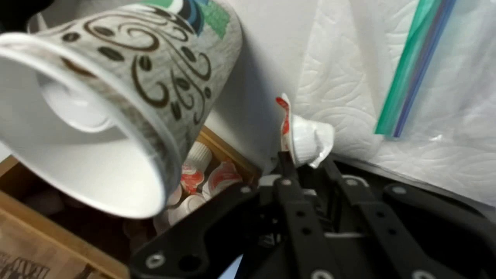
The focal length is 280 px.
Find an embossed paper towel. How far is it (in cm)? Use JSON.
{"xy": [360, 27], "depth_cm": 15.9}
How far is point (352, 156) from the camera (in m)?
0.221
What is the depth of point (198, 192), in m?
0.273
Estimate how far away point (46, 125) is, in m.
0.140
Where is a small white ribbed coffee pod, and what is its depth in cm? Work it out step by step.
Position in the image: (198, 158)
Edges: (194, 166), (205, 145)
Size in the image = √((205 - 194)² + (166 - 145)²) = 24 px
Actual size ≈ 2.2 cm
Depth = focal length · actual size / size in the image = 280 · 2.2 / 24 = 25.7 cm
